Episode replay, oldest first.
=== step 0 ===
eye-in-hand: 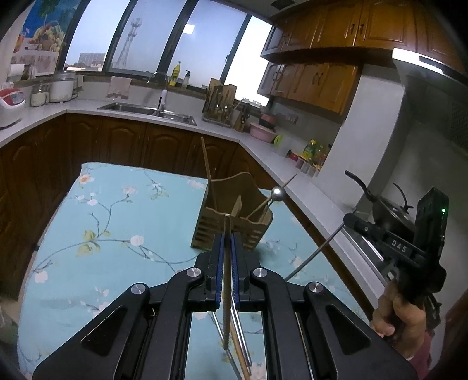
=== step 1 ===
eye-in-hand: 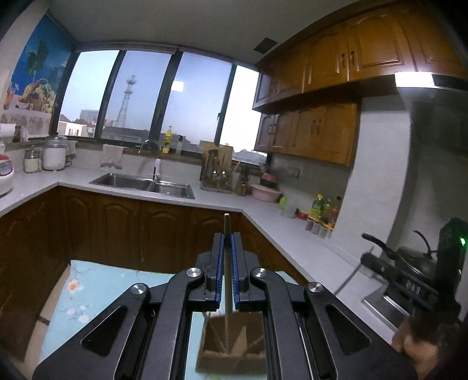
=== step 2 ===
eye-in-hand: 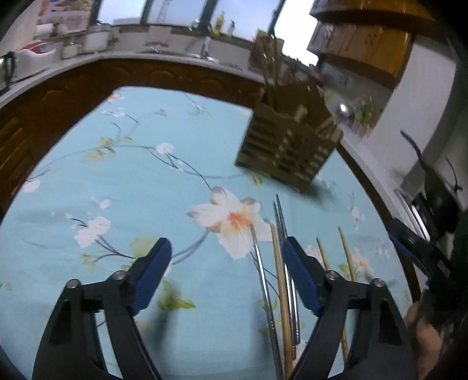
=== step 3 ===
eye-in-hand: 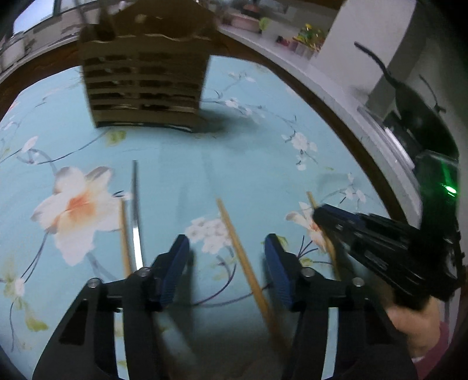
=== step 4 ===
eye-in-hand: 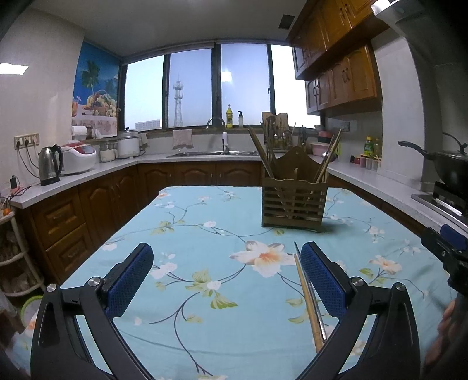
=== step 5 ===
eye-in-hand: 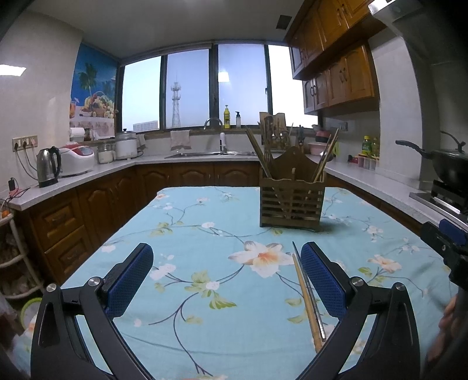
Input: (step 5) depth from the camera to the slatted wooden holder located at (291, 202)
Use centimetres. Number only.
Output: 38
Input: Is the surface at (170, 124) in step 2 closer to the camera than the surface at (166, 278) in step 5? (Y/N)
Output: N
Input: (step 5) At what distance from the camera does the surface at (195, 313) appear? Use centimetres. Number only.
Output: 19
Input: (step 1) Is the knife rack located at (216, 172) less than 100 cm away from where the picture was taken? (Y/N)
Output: N
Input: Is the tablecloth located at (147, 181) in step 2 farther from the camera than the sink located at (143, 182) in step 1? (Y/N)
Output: N
